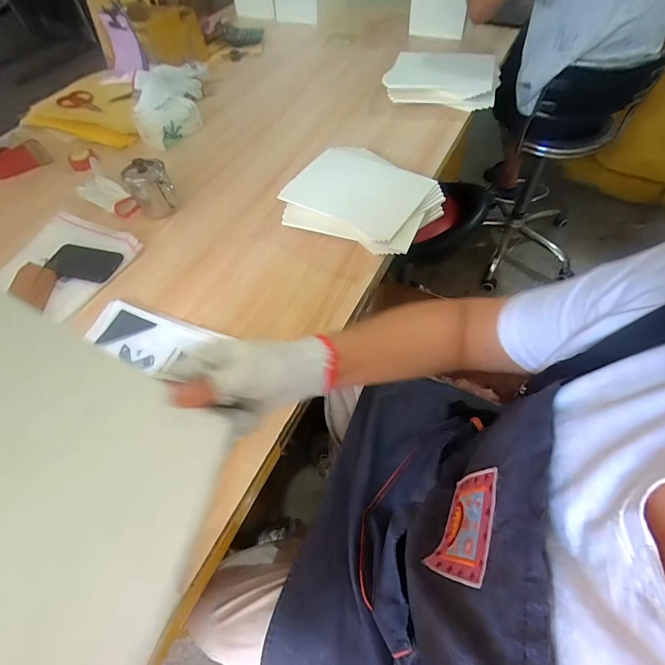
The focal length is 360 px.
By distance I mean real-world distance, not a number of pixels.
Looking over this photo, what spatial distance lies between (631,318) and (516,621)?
18.8cm

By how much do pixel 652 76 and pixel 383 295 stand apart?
90.8cm

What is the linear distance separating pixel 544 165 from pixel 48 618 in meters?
1.93

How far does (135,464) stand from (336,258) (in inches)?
20.57

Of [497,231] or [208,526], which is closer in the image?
[208,526]

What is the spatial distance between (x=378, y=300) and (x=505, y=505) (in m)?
0.76

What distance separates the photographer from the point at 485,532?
10.11 inches

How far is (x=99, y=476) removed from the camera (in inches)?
23.73

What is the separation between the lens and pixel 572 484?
0.686 feet

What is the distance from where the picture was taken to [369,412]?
64.8cm

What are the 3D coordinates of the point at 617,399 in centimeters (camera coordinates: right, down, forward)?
(16.3, 3.8, 20.7)

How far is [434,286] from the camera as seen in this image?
1825 mm

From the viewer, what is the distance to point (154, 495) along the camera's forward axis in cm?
63.1

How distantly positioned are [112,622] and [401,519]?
0.44 m

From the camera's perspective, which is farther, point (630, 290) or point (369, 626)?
point (369, 626)

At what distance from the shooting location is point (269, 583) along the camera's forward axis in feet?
1.66

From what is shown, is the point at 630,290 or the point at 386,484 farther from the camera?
the point at 386,484

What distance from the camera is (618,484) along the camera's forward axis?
184 mm

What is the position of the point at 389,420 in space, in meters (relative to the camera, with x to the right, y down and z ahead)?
(0.100, 0.155, 0.638)

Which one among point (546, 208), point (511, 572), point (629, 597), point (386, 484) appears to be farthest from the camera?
point (546, 208)

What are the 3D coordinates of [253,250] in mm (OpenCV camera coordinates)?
(-160, -168, 738)

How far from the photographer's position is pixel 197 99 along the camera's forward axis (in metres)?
1.00

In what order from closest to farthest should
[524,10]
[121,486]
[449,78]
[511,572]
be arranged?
[511,572] → [121,486] → [449,78] → [524,10]
